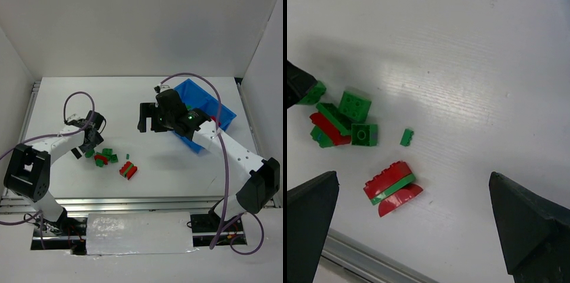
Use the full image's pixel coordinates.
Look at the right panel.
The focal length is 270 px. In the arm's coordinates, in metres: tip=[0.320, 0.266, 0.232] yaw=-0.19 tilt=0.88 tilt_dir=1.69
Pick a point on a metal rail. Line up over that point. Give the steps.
Metal rail: at (369, 262)
Spot straight below the gripper: (476, 152)
Gap right in the image ≈ -0.165 m
Gap up in the image ≈ -0.184 m
Image right, in the arm's axes = (cos(yaw), sin(yaw)) = (cos(-0.19), sin(-0.19)) = (0.982, -0.189)
Image up, in the arm's axes = (-sin(yaw), cos(yaw)) = (0.189, 0.982)
Move = gap right * image right + gap up * image up = -0.165 * (0.982, -0.189) + (-0.184) * (0.189, 0.982) = (-0.197, -0.150) m
Target = tip + move = (0.320, 0.266) + (-0.197, -0.150) = (0.123, 0.116) m
Length of the move = sqrt((-0.197)^2 + (-0.150)^2) = 0.248 m
Lined up before moving (within 0.02 m)? 0.248 >= 0.02, so no
